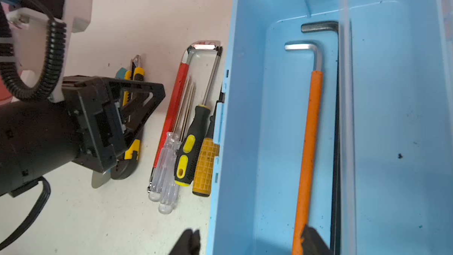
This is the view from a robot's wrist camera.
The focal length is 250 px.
To nudge the black hex key at 319,27 with the gripper, which way should the gripper head, right or left, from the camera's view?
Right

Is it false that the black hex key at 319,27 sits left of the photo's centre?
Yes

To close the sideways distance to the orange hex key at 307,154, should the arm shift left or right as seen by the wrist camera?
Right

